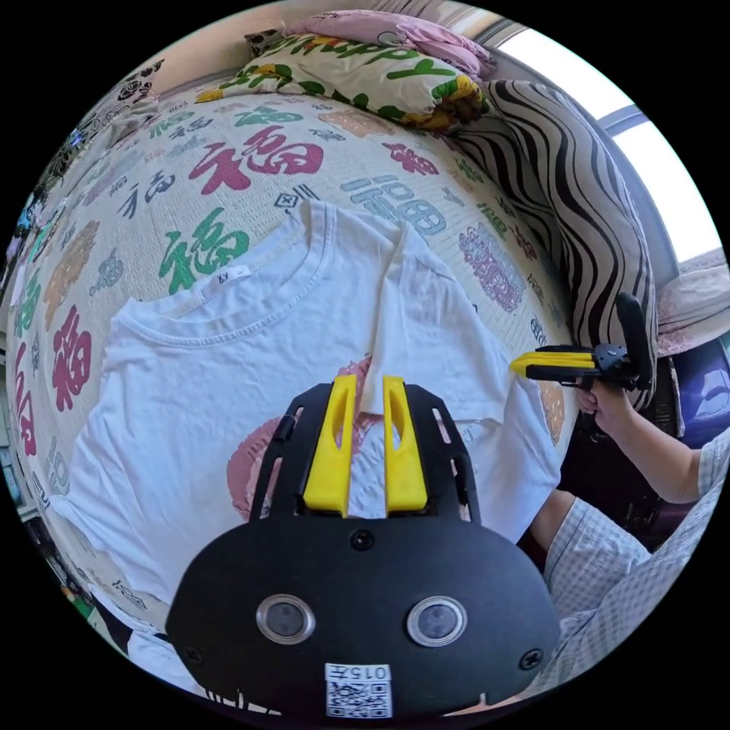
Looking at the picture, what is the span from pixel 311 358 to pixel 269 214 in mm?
201

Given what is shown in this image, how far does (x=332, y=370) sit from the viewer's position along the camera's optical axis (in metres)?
0.220

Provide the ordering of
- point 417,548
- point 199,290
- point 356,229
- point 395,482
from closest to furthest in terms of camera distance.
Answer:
point 417,548 → point 395,482 → point 199,290 → point 356,229

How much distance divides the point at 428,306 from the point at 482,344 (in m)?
0.111

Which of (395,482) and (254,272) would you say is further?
(254,272)

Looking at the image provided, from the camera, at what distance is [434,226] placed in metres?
0.307

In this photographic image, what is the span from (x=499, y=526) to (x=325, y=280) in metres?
0.482

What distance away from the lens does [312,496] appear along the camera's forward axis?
6.2 cm

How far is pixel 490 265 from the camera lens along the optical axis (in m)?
0.349

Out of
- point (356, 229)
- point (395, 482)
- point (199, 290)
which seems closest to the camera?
point (395, 482)

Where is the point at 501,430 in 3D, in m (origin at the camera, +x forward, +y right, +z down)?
(0.304, 0.223, 0.093)

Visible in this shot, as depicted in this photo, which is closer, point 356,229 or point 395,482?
point 395,482

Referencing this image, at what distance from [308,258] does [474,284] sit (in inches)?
10.66

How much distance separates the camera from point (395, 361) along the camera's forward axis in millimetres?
245

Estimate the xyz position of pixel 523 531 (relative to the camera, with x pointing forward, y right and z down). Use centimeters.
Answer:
(30.9, 34.3, 34.5)

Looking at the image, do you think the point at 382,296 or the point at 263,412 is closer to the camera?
the point at 263,412

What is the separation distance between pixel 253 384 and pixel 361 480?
5.99 inches

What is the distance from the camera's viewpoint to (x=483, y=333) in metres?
0.307

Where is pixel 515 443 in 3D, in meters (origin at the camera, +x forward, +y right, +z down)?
(0.313, 0.265, 0.125)

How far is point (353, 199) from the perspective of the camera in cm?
25.7

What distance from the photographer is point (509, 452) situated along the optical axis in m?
0.306

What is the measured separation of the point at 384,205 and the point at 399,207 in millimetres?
29

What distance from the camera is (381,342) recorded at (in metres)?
0.242
